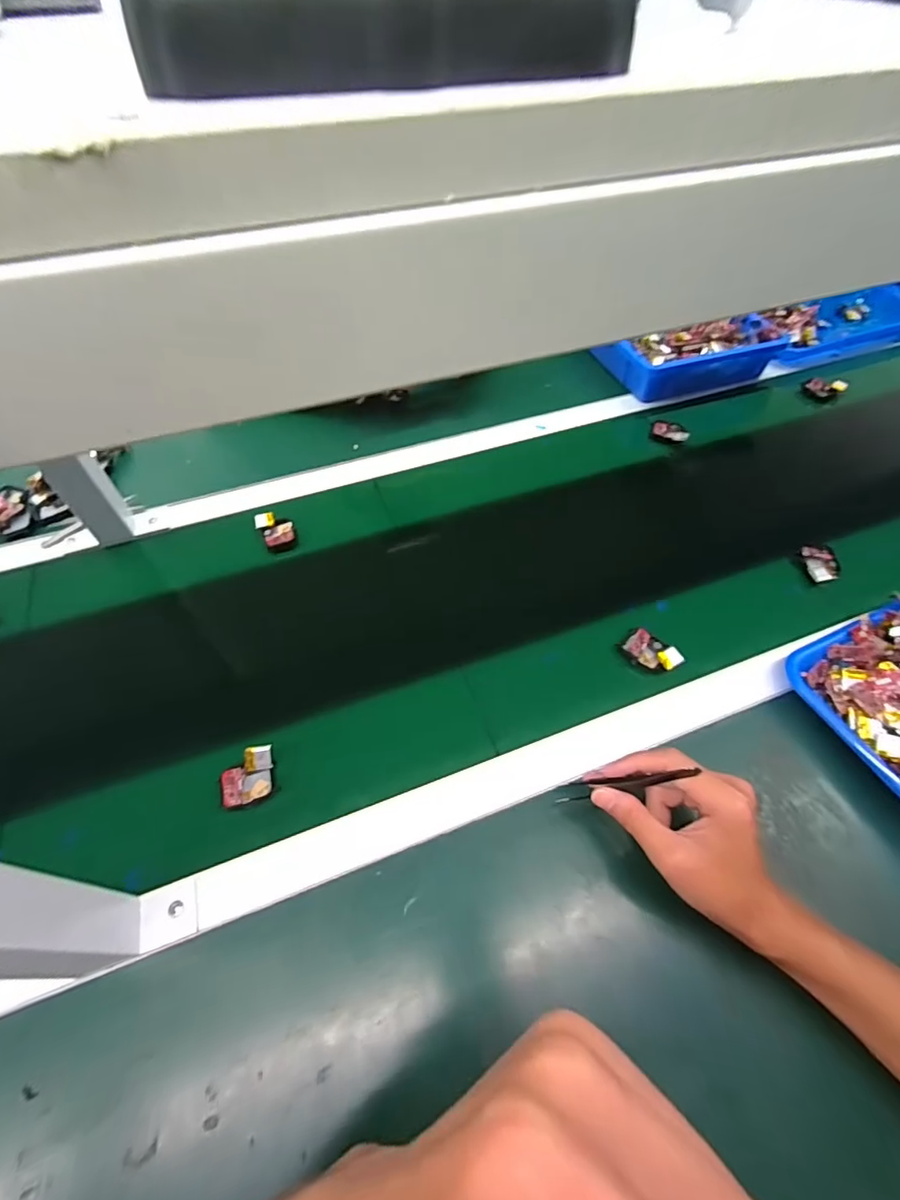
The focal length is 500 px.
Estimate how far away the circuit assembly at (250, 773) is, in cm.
42.8
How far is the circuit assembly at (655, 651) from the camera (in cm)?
50.2
